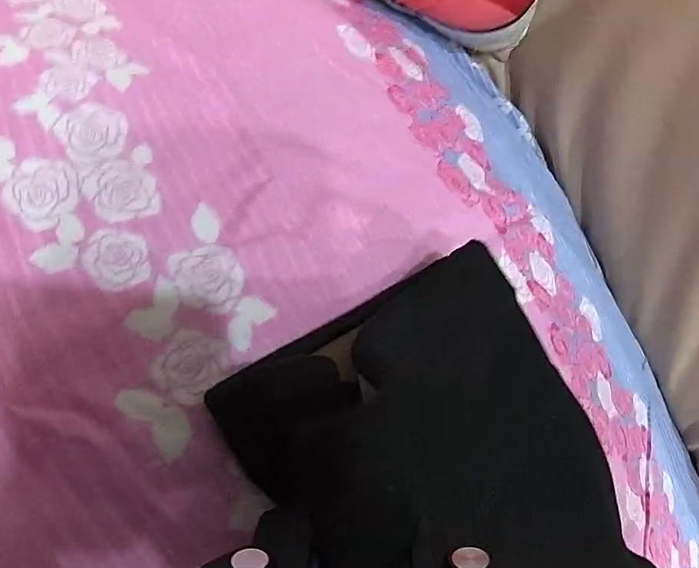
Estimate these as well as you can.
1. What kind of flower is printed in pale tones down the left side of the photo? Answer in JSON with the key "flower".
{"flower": "rose"}
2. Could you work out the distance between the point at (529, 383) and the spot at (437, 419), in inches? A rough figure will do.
They're about 2 inches apart.
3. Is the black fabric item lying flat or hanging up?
lying flat
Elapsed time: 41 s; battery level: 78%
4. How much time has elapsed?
41 s
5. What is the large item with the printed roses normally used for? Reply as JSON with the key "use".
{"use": "covering a bed"}
